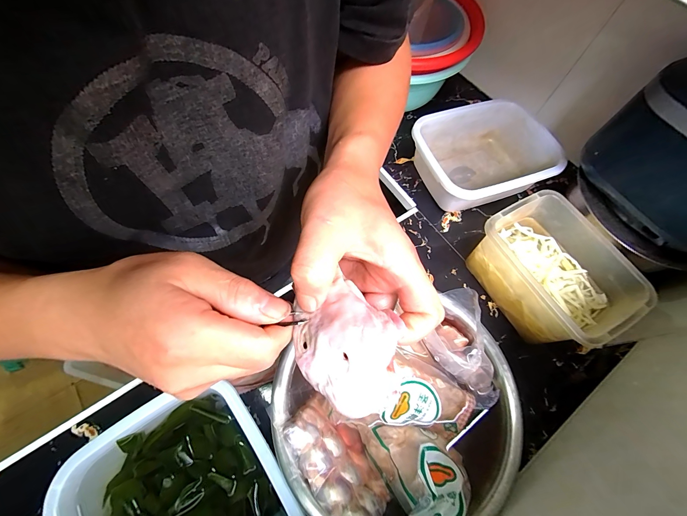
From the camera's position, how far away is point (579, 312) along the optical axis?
20.22 inches

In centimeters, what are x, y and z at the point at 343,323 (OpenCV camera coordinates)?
(0.0, 3.4, 15.5)

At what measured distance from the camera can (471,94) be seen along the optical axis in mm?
919

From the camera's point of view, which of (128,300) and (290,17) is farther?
(290,17)

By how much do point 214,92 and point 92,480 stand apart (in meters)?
0.533

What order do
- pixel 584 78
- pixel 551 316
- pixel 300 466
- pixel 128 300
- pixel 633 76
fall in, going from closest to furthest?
pixel 128 300 < pixel 300 466 < pixel 551 316 < pixel 633 76 < pixel 584 78

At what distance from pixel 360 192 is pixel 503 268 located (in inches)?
17.79

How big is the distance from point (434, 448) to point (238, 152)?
1.419 feet

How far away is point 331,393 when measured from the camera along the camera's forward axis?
14.8 cm

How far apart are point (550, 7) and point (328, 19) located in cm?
94.0

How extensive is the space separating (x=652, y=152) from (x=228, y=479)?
769 mm

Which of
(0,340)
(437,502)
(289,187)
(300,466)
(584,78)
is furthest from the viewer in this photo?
(584,78)

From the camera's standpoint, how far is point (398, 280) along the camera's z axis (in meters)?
0.172

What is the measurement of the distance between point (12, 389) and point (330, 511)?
1.634 metres

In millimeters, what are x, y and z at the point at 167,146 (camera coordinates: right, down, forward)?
(-123, -78, 205)

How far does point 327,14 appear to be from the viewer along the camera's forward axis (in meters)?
0.221

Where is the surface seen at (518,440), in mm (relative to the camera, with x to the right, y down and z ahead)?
(239, 249, 401)

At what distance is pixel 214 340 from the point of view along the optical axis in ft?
0.469

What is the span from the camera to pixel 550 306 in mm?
462

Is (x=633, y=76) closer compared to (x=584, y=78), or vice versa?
(x=633, y=76)

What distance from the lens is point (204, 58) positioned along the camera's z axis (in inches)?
7.06

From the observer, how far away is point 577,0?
72.6 centimetres
